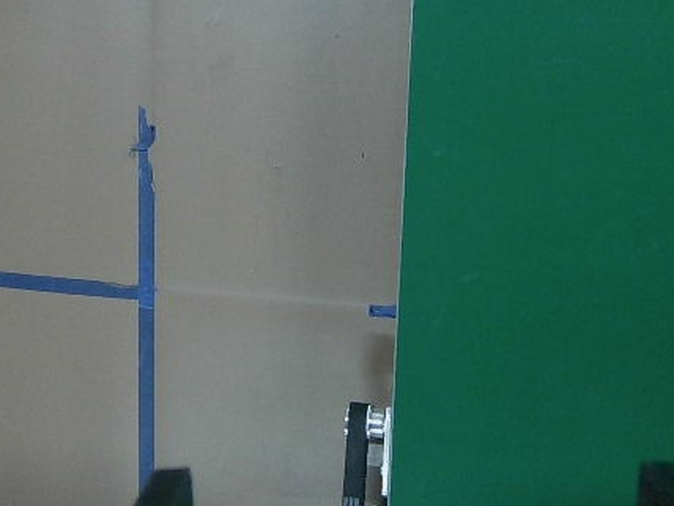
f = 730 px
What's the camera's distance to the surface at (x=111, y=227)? About 44.8 centimetres.
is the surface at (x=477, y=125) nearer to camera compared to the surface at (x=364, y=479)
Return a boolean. true
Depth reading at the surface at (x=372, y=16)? Its depth is about 39.7 centimetres.
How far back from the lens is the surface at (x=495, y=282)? 34.5 centimetres from the camera.
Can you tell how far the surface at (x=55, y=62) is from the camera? About 43.2 centimetres.
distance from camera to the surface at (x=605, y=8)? Approximately 31.2 centimetres.
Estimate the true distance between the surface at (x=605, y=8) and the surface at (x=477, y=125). Somewhere around 7.5 centimetres.
